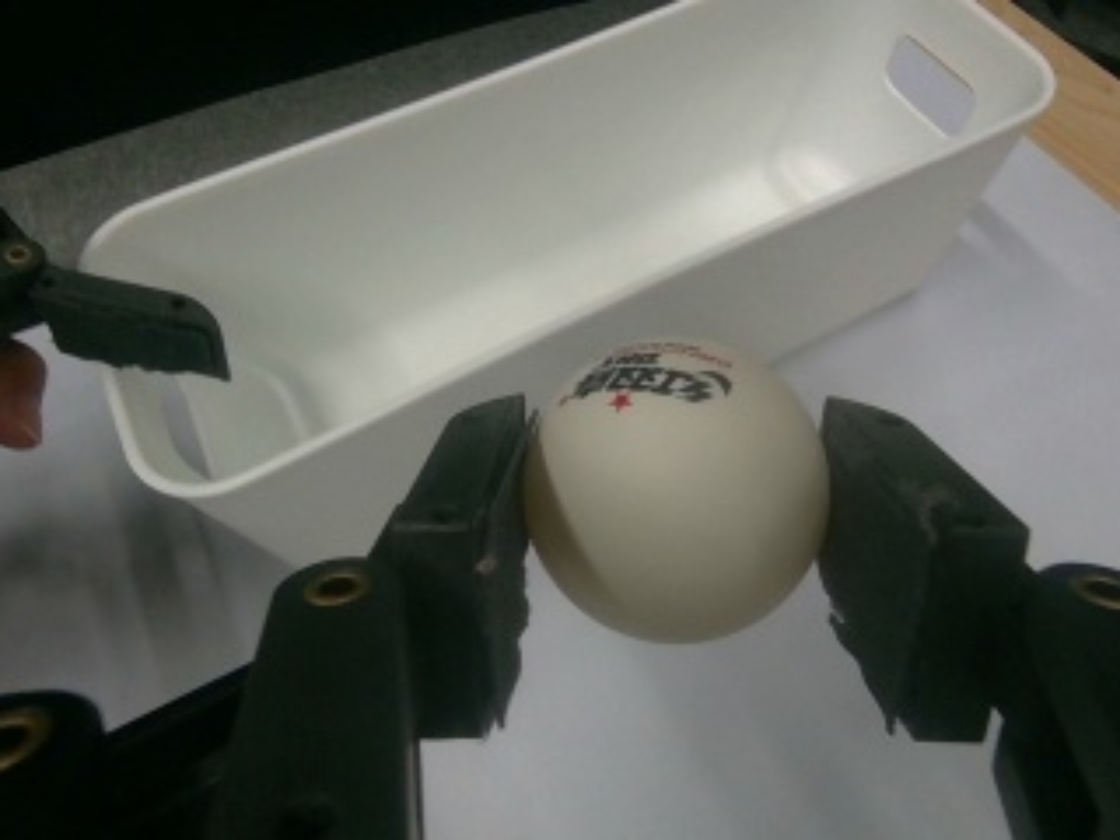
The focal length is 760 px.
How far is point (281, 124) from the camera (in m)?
1.241
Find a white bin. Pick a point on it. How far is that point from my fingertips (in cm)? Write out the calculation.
Where the fingertips would meet: pixel (657, 463), depth: about 11.2 cm
White bin: pixel (698, 180), depth: about 32.6 cm
Ahead = object depth - fingertip depth = 32.6 - 11.2 = 21.4 cm
Right of the fingertips: about 3.4 cm
Down from the fingertips: about -10.9 cm
Total distance = sqrt(ahead^2 + right^2 + down^2) = sqrt(21.4^2 + 3.4^2 + (-10.9)^2) = 24.3 cm
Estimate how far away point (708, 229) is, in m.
0.322
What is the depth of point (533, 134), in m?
0.261
